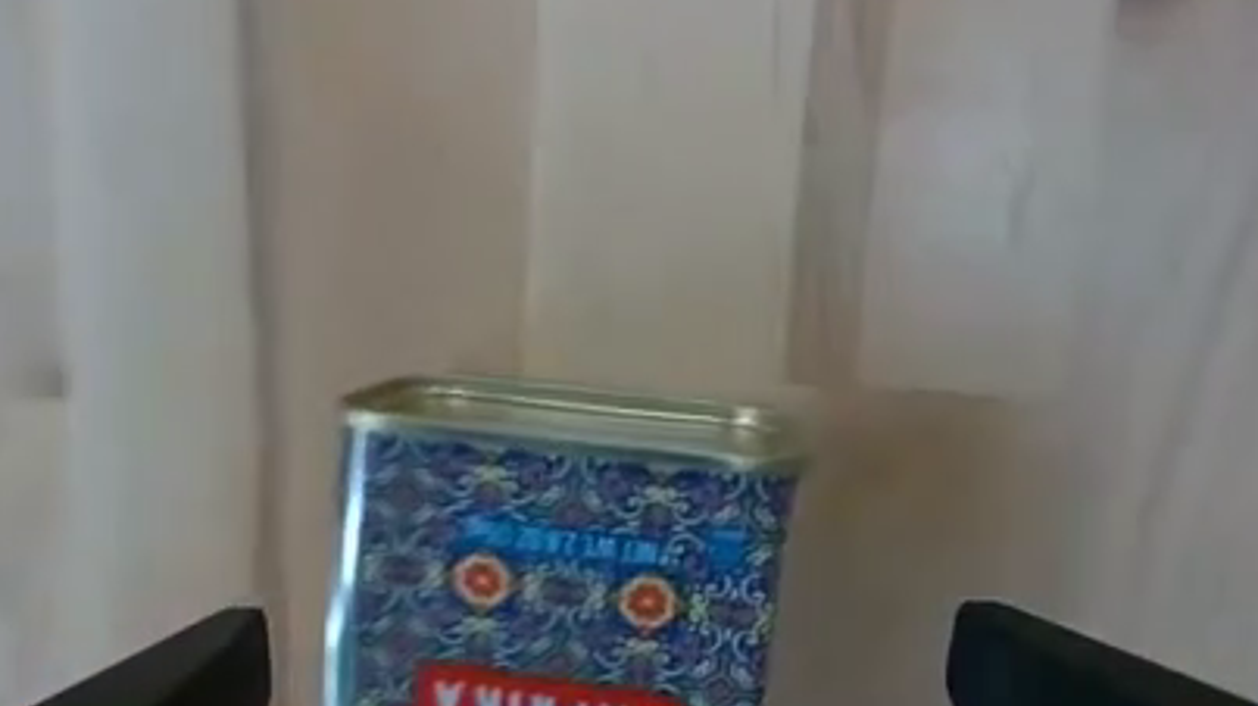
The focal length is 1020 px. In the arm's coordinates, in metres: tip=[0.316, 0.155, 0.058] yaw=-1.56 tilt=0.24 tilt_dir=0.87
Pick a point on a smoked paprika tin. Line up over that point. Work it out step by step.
Smoked paprika tin: pixel (557, 682)
Where the gripper would land: (631, 578)
Error right in the picture ≈ -0.010 m
Error up in the picture ≈ -0.015 m
Picture right, in the arm's axes = (cos(yaw), sin(yaw)) = (cos(-1.56), sin(-1.56)) = (0.011, -1.000)
Picture up, in the arm's axes = (-sin(yaw), cos(yaw)) = (1.000, 0.011)
Move = error right * picture right + error up * picture up = -0.010 * (0.011, -1.000) + (-0.015) * (1.000, 0.011) = (-0.015, 0.010) m
Goal = tip + move = (0.316, 0.155) + (-0.015, 0.010) = (0.301, 0.165) m
Distance to move = sqrt((-0.015)^2 + 0.010^2) = 0.018 m
Already lined up (within 0.02 m)? 0.018 < 0.02, so yes
